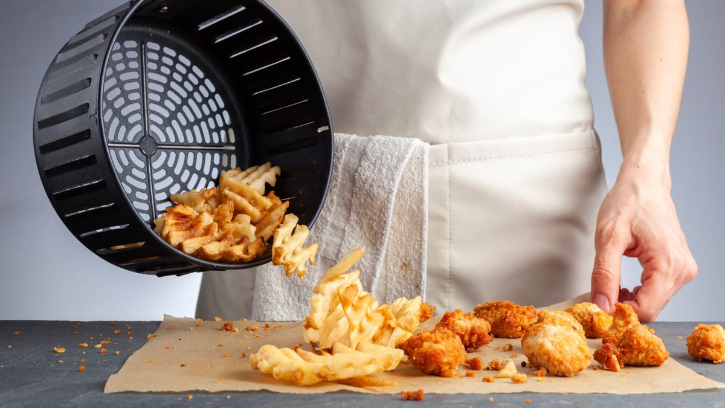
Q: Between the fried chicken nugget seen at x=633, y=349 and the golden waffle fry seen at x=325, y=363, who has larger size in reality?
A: the golden waffle fry
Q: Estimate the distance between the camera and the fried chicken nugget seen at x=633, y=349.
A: 78.9 cm
